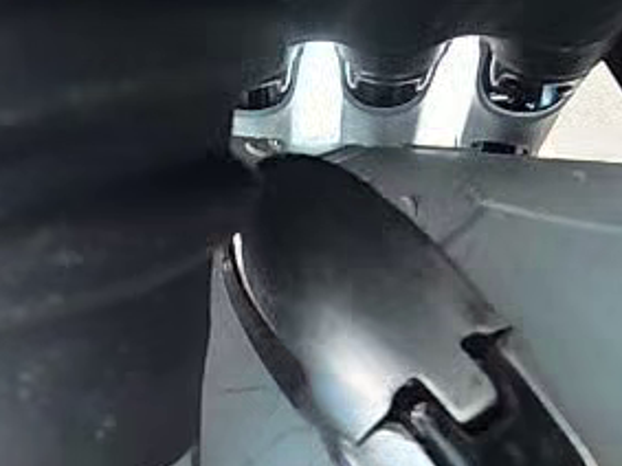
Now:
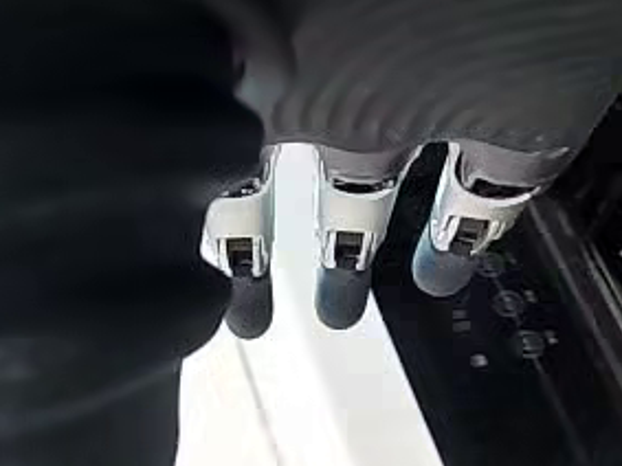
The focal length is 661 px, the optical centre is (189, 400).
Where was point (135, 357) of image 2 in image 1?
on the gripper
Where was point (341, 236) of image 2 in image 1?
moved
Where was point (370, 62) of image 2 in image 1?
on the gripper
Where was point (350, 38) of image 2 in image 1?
on the gripper
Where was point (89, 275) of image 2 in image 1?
on the gripper
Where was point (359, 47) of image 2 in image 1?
on the gripper
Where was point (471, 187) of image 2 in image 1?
on the gripper
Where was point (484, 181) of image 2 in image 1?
on the gripper
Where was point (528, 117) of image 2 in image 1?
on the gripper
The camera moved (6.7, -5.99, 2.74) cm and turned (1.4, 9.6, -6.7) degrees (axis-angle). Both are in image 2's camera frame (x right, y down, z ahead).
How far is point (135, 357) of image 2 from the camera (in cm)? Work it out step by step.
In image 1: it moves with the camera, so can't triangulate
Depth ~ 5.8 cm
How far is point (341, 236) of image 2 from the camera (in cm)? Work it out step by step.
In image 1: it moved, so can't triangulate
Depth ~ 16.1 cm
